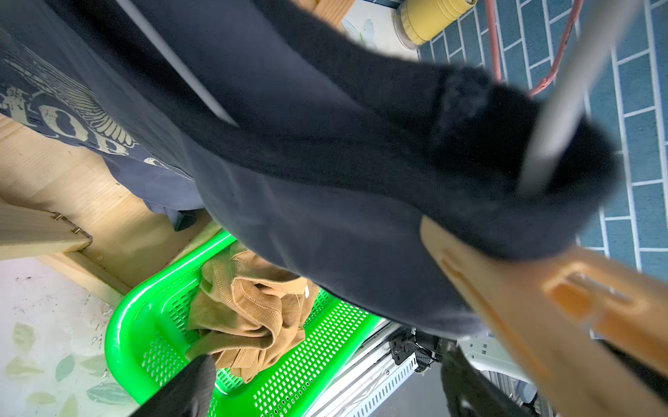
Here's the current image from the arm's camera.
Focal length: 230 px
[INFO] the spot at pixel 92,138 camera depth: 20.6 cm
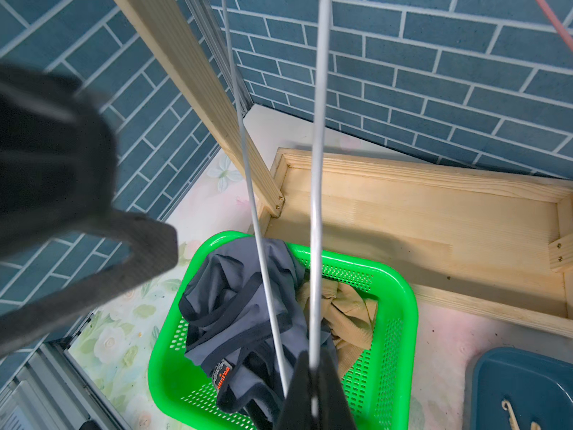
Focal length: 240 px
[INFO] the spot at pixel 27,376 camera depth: 53.7 cm
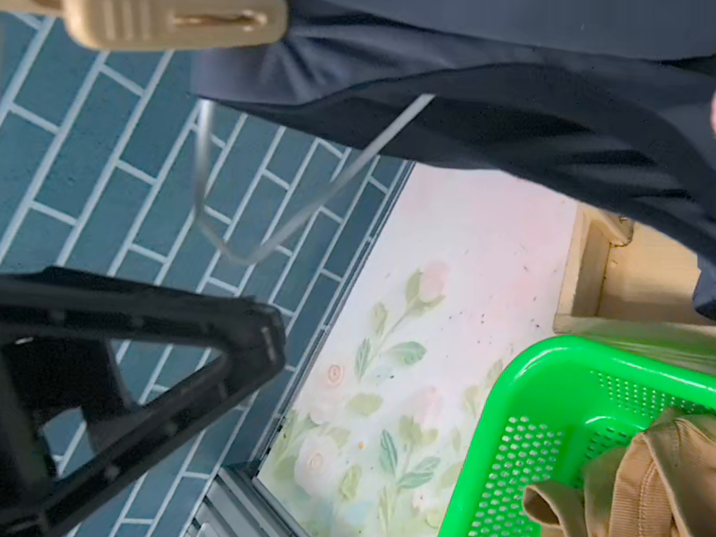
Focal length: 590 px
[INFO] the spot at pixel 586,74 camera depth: 23.1 cm
